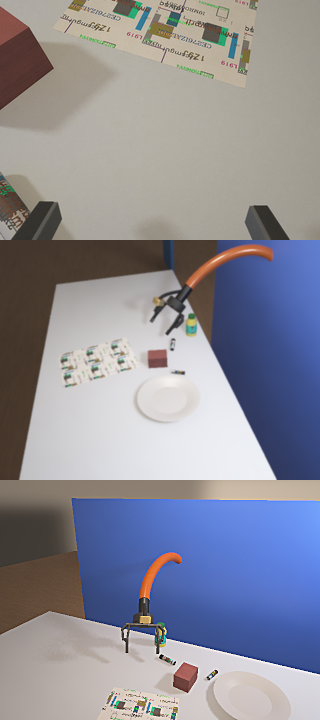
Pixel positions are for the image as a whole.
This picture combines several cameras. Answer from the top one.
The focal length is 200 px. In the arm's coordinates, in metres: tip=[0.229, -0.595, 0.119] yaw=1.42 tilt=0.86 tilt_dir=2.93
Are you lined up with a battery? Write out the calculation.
Battery: at (10, 209)
Going straight down, the gripper lands at: (150, 211)
Gap right in the image ~ -0.089 m
Gap up in the image ~ 0.000 m
Image right, in the arm's axes = (cos(yaw), sin(yaw)) = (cos(1.42), sin(1.42)) = (0.150, 0.989)
Image up, in the arm's axes = (-sin(yaw), cos(yaw)) = (-0.989, 0.150)
Move = gap right * image right + gap up * image up = -0.089 * (0.150, 0.989) + 0.000 * (-0.989, 0.150) = (-0.013, -0.088) m
New position = tip + move = (0.229, -0.595) + (-0.013, -0.088) = (0.216, -0.683) m
Length of the move = sqrt((-0.013)**2 + (-0.088)**2) = 0.089 m
Lined up (within 0.02 m)? 0.089 >= 0.02, so no
